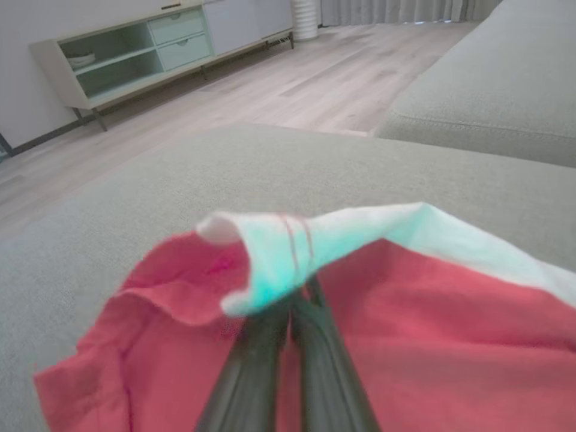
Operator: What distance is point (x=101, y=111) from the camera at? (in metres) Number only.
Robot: 2.072
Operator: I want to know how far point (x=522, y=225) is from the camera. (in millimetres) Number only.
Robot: 195
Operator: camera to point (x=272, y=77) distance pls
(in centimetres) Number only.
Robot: 218.6
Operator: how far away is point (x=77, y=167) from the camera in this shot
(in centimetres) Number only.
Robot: 145.8
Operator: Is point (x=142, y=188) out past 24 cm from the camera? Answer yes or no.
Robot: Yes.
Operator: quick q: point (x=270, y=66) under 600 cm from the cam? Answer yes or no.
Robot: Yes.
